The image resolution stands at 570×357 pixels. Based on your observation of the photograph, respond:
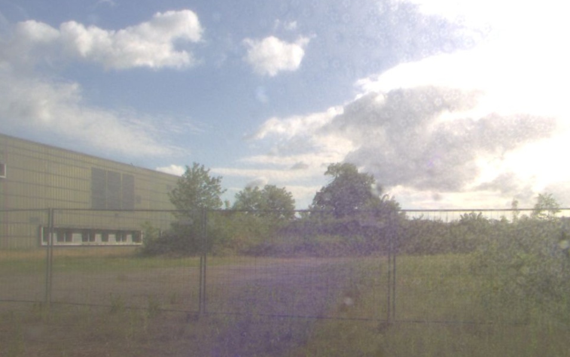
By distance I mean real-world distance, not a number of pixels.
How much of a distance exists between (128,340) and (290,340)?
2.33 metres

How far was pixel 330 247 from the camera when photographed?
56.6 metres

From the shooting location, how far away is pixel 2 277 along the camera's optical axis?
2127 cm

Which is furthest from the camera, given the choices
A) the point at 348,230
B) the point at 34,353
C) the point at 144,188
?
the point at 144,188

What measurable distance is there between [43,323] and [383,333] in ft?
18.3

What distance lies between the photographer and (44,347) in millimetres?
8040

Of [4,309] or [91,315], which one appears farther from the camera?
[4,309]

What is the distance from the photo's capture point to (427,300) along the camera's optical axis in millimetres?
12881

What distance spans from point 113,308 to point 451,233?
59.9 metres

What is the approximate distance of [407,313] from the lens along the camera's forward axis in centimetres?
1052

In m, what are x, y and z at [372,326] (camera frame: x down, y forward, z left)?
(2.38, 9.60, -1.48)

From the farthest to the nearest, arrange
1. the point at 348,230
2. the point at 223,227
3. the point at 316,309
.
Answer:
the point at 348,230
the point at 223,227
the point at 316,309

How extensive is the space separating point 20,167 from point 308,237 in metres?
27.2

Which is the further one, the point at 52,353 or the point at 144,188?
the point at 144,188

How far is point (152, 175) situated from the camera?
77.3 m

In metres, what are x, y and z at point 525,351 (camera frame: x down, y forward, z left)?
(2.18, 7.32, -3.16)

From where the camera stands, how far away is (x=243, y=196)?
251 ft

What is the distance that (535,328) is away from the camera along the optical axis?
26.4 ft

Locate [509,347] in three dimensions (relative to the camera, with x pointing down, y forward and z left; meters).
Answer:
(2.24, 7.74, -3.11)

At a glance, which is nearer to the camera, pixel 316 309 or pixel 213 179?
pixel 316 309

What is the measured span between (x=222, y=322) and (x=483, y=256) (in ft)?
80.8

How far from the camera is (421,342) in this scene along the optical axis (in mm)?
8167

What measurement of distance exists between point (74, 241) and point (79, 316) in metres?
53.9
